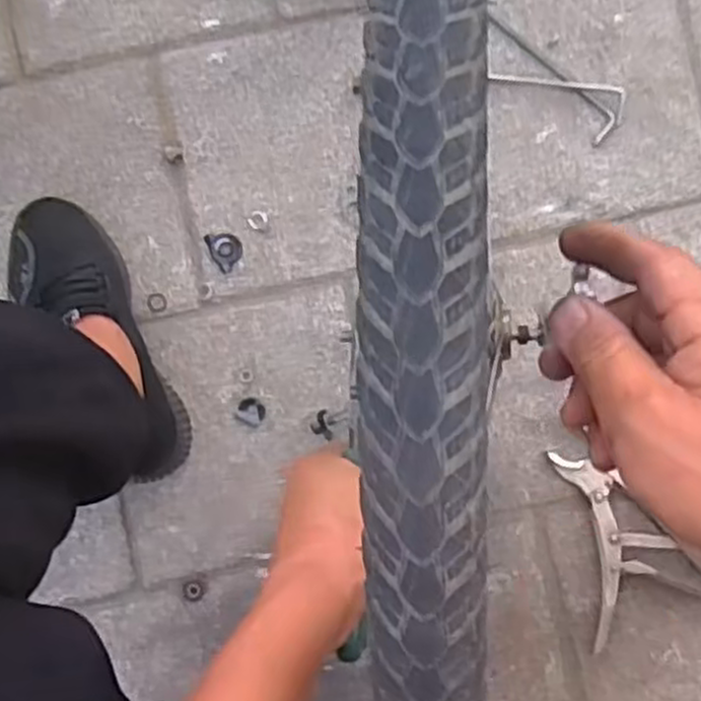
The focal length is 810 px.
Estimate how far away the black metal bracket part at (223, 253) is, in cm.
76.8
